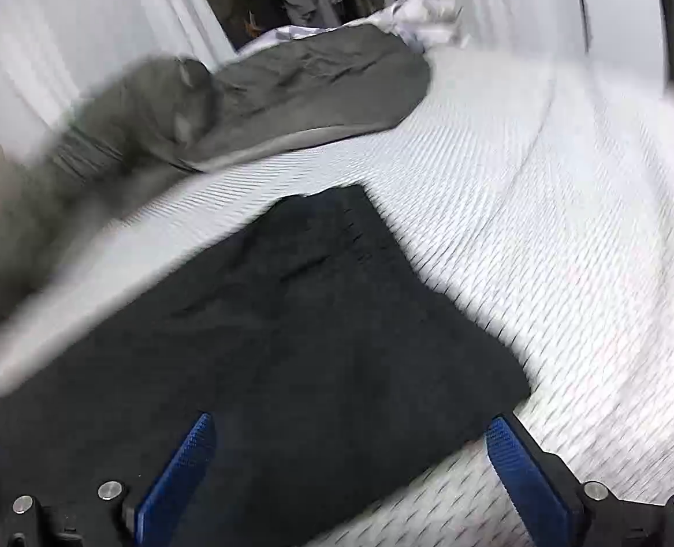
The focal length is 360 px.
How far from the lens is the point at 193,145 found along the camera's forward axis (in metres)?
0.743

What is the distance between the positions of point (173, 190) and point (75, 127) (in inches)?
18.87

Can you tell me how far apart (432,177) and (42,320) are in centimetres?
76.0

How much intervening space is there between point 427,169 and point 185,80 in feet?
2.355

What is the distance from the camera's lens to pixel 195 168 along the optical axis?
72.3cm

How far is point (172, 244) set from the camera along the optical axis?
0.470 metres

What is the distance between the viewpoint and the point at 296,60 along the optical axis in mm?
832

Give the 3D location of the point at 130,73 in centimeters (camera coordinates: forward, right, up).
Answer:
(75.2, -56.6, 57.2)

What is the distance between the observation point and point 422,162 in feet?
1.170

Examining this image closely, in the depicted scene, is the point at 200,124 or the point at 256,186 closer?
the point at 256,186

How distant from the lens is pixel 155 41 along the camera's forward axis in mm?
1365

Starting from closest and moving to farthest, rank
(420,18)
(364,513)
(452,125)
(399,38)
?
(364,513) → (452,125) → (399,38) → (420,18)

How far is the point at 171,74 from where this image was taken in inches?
28.60

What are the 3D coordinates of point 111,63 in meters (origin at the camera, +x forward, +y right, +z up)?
(1.402, -1.217, 1.190)

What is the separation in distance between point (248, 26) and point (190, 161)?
2733 millimetres

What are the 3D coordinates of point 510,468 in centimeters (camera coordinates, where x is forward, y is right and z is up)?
(8.8, 5.4, -5.9)

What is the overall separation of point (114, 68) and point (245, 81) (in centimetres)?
129.9

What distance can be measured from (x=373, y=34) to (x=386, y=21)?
0.345 m

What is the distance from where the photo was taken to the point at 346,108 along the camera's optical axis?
1.847 feet

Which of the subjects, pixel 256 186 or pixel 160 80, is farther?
pixel 160 80

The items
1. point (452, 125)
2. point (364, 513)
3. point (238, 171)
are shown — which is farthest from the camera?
point (238, 171)

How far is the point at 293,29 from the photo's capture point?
1.069 metres

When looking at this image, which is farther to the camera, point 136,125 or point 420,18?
point 420,18
